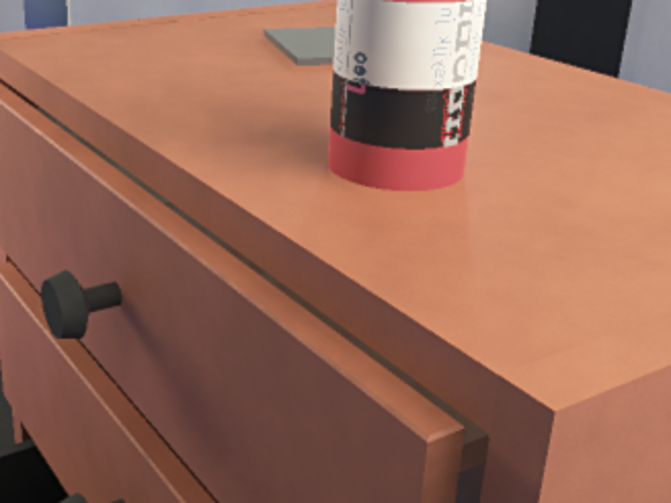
Please estimate how far the point at (169,64) lies from the bottle @ (409,27). A rough figure will do. Tell me briefly.
=> The point at (169,64) and the bottle @ (409,27) are 20 cm apart.
Which sits closer to the camera, the bottle @ (409,27) or the point at (70,471), in this frame? Answer in a sentence.
=> Looking at the bottle @ (409,27) and the point at (70,471), the camera sits closer to the bottle @ (409,27).
Using depth, how far is the point at (70,471) from the point at (259,196)? A rough figure will do. Answer in a sentence.
=> The Euclidean distance from the point at (70,471) to the point at (259,196) measures 24 cm.
For this image, determine the depth of the point at (169,64). A rough figure will do. Answer in a sentence.
=> In this image, the depth of the point at (169,64) is roughly 47 cm.
Has the point at (314,454) got more than 20 cm of space between it and the camera?
=> yes
Report the depth difference of the point at (128,25) with respect to the point at (259,196). A rough figure will do. Answer in a sentence.
=> The additional distance from the camera to the point at (128,25), beyond the point at (259,196), is 23 cm.
Is the camera more than 16 cm away from the point at (446,7)?
=> yes
What's the depth of the point at (415,148) in this frame? A rough figure will do. Answer in a sentence.
=> The distance from the camera to the point at (415,148) comes out to 32 cm.
